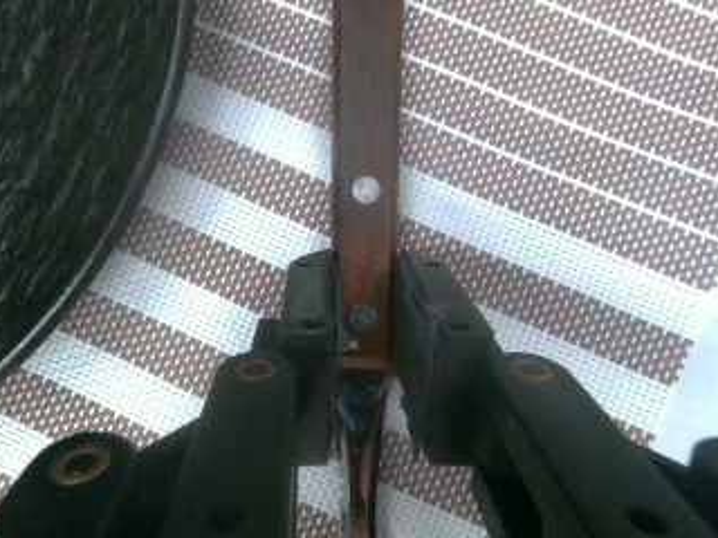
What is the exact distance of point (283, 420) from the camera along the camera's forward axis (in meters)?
0.057

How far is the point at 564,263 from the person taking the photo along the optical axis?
0.375 ft

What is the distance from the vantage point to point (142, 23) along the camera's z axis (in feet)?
0.304

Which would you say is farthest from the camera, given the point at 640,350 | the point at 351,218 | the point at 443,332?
the point at 640,350

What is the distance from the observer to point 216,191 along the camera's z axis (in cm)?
11.1

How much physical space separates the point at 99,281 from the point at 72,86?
1.67 inches

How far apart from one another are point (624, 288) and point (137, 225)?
11.2cm

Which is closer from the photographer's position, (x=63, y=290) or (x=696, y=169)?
(x=63, y=290)

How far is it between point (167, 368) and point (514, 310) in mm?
79

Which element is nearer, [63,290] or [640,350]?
[63,290]

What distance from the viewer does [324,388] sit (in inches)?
2.84

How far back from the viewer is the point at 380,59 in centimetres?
9.3

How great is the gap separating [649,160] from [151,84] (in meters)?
0.110

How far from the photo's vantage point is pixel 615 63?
4.69 inches

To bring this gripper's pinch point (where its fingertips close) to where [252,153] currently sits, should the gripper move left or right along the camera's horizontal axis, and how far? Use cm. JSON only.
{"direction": "left", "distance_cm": 2.4}

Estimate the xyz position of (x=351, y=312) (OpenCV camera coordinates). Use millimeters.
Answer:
(-2, 8, 93)

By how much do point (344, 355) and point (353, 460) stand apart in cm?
2.0

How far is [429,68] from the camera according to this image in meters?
0.116

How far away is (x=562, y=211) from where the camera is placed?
11.5cm

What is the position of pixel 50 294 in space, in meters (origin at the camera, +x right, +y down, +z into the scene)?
(-0.057, 0.005, 0.085)

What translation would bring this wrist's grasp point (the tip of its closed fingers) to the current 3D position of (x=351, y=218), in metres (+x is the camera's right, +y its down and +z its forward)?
(0.000, -0.016, -0.020)

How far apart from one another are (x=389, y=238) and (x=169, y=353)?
2.22 inches

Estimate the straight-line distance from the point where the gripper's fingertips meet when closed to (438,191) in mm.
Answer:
31

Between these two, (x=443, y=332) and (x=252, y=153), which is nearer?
(x=443, y=332)

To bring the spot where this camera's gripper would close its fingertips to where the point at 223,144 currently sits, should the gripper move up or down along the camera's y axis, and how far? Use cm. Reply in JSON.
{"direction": "up", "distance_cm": 3.6}

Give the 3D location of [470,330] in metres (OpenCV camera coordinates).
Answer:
(0.016, 0.009, 0.071)

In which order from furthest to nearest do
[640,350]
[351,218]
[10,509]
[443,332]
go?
[640,350]
[351,218]
[443,332]
[10,509]
